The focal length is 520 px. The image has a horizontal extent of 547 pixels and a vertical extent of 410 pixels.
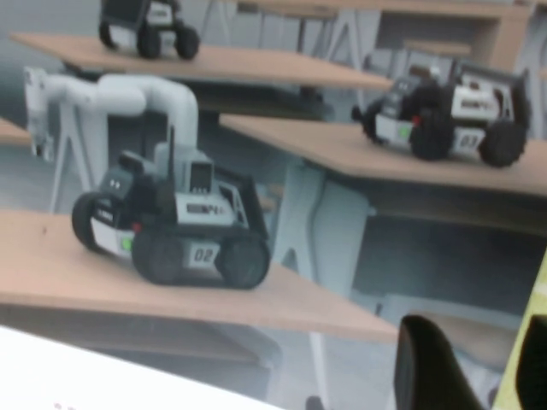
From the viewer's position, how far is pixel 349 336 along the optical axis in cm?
15.2

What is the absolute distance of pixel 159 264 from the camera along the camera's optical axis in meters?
0.159

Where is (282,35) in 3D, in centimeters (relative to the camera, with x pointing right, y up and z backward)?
(0.3, 4.5, -13.1)

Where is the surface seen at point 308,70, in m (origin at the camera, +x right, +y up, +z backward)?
(0.010, 0.037, -0.132)

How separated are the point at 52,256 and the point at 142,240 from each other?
33 mm

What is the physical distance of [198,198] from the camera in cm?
15.0

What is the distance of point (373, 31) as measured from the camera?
12.6cm

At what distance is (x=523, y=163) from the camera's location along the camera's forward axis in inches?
4.99

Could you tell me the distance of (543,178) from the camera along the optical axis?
12.6cm

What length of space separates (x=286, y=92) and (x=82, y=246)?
81 mm

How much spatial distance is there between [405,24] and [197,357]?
0.115 m

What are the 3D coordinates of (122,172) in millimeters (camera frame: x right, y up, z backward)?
(-44, 13, -153)

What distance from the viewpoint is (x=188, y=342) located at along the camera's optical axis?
0.545 feet

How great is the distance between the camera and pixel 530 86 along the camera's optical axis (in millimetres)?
123

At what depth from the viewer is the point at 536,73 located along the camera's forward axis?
0.122 m

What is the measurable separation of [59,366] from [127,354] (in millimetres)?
28

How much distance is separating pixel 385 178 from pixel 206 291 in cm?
6.4

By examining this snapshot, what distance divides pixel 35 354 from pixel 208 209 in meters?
0.088
